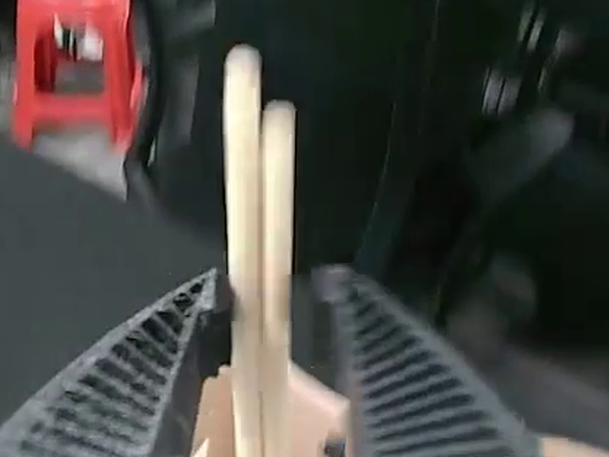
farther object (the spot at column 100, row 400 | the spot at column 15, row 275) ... spot at column 15, row 275
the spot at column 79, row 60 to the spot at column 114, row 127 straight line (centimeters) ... 29.0
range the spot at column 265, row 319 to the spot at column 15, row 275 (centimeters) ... 31.8
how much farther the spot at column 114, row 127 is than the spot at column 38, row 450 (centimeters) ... 169.6
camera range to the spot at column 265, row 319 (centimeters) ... 14.1
